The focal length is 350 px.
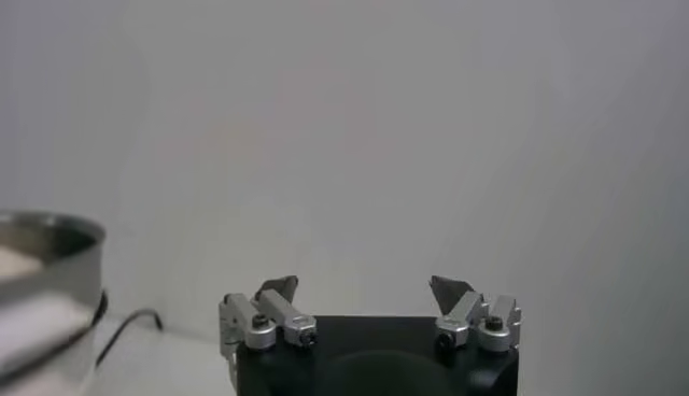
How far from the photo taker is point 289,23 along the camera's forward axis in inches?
18.59

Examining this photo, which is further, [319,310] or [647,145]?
[319,310]

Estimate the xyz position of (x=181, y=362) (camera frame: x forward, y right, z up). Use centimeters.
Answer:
(53.3, -25.4, -24.7)

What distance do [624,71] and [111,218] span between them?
2.470ft

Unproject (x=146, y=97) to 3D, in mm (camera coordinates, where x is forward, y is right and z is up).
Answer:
(543, -313, 158)

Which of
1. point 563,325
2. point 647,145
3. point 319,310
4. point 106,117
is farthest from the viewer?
point 106,117

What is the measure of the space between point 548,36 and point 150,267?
65.5 centimetres

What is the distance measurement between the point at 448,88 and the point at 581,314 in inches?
12.79

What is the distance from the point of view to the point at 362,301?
497mm

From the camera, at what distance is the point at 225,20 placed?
1.628 ft

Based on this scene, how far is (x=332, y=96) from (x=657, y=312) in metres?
0.476

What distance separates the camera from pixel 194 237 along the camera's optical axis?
0.551 metres

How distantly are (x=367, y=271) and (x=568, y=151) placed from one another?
29.1 cm

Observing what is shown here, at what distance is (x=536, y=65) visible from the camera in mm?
405

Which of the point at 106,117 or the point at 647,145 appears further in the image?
the point at 106,117

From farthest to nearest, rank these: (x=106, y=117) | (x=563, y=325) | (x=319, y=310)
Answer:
(x=106, y=117) > (x=319, y=310) > (x=563, y=325)

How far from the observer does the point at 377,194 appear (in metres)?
0.473

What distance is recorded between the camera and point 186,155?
0.537 m

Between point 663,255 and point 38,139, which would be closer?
point 663,255

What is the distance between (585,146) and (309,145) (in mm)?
339

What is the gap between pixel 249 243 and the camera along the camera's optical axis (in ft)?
1.735

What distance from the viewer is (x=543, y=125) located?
41.4 cm

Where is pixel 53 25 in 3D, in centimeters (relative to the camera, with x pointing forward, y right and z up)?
(57.8, -48.7, 28.8)
